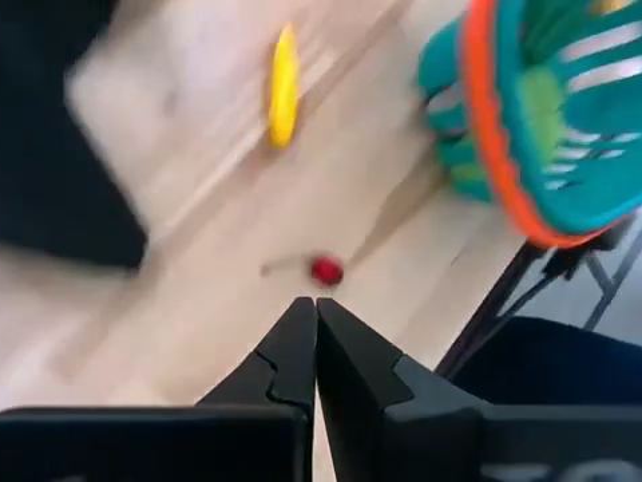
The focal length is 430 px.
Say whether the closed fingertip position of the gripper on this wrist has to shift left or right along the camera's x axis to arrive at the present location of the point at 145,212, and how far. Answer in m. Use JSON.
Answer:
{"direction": "left", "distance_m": 0.098}

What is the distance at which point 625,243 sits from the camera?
2182 mm

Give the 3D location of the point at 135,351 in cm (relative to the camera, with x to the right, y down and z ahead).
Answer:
(-10.6, 6.3, 23.7)

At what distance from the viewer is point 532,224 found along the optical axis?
0.872 ft

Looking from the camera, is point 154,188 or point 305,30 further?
point 305,30

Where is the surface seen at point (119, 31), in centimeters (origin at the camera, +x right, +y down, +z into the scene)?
(-10.5, -11.0, 21.7)

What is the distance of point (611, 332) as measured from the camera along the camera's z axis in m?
2.196

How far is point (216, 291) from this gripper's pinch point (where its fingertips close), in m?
0.162

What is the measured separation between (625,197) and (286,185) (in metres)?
0.215

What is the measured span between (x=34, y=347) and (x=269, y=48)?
0.701ft

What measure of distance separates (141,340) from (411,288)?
19.7cm

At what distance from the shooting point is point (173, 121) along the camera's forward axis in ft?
0.773

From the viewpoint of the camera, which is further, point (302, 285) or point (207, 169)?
point (302, 285)

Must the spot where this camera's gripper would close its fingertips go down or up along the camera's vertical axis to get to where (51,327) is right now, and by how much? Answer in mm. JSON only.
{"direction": "down", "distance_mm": 25}

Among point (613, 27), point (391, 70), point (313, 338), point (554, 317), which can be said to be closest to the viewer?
point (313, 338)

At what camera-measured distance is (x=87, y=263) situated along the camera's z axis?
20.3 centimetres

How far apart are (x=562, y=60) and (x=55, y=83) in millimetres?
398

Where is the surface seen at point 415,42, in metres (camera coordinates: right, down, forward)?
(0.066, -0.142, 0.316)

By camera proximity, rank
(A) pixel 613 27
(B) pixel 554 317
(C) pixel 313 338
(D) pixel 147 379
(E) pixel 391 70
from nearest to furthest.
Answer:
(C) pixel 313 338 → (D) pixel 147 379 → (E) pixel 391 70 → (A) pixel 613 27 → (B) pixel 554 317

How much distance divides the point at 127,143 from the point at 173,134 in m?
0.025

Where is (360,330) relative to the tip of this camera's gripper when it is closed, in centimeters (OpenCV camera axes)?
(0.8, -0.2, -2.3)

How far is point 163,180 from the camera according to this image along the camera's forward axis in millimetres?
236

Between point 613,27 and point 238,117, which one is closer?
point 238,117

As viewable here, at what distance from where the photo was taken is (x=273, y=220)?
273mm

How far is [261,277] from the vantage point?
272mm

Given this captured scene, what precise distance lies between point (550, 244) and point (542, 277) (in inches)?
4.75

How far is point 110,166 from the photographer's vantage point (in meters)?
0.221
